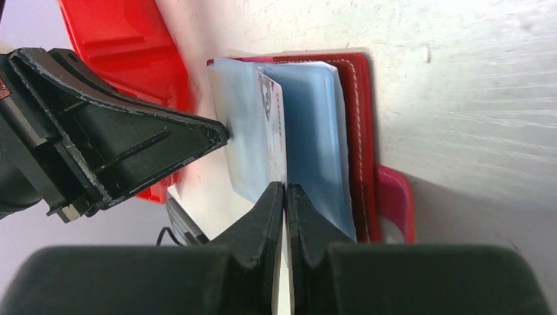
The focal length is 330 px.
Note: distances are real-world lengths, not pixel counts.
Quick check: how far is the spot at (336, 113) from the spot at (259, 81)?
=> 58 millimeters.
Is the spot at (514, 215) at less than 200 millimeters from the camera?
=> Yes.
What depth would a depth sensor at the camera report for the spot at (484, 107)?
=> 81 millimeters.
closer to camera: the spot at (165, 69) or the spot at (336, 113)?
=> The spot at (336, 113).
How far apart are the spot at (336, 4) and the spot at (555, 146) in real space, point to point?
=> 80 millimeters.
